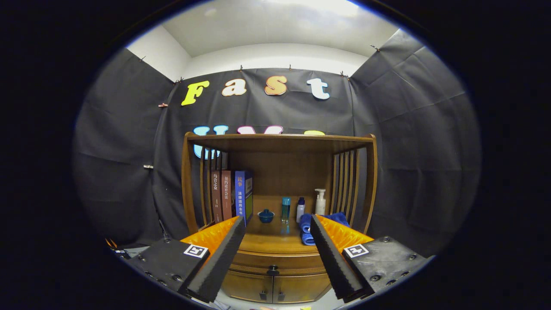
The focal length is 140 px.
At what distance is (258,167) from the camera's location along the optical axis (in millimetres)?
706

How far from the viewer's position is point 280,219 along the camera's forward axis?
634 mm

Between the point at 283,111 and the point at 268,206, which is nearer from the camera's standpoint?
the point at 268,206

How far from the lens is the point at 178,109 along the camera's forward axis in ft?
3.503

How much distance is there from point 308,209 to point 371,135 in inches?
20.48

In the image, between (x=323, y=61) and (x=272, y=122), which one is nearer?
(x=272, y=122)

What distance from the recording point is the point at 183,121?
3.501ft

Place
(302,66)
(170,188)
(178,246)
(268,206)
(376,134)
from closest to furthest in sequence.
(178,246) → (268,206) → (376,134) → (170,188) → (302,66)

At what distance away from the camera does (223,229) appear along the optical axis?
0.356 ft

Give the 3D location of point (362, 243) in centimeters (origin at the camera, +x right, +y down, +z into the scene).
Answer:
(6.2, 7.0, 7.2)

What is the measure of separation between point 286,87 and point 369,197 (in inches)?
47.42

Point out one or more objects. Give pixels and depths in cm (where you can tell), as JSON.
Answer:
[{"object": "teal bottle", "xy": [285, 210], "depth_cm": 59.0}, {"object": "small blue lidded bowl", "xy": [266, 215], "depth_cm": 57.0}, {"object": "dark knob", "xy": [272, 271]}, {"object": "wooden cabinet", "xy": [277, 181], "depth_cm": 69.7}, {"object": "white pump bottle", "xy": [320, 202], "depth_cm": 58.5}]

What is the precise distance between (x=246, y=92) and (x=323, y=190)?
1124 millimetres

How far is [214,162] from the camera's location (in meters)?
0.553

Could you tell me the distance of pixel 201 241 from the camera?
0.262 feet

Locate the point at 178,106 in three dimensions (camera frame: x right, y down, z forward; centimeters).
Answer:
(-102.7, -64.6, 107.0)

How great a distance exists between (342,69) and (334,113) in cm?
83.1

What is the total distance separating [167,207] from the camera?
979 mm
